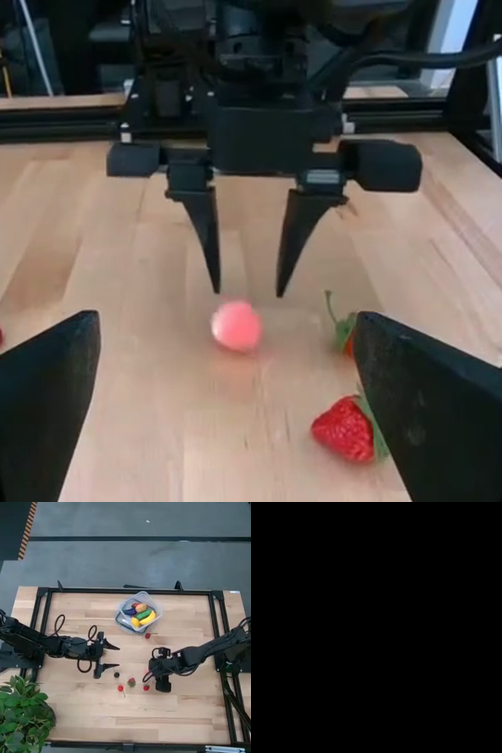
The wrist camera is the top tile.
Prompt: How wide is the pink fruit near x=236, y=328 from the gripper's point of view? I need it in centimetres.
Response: around 3.3 cm

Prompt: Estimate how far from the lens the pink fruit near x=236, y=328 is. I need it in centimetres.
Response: around 28.9 cm

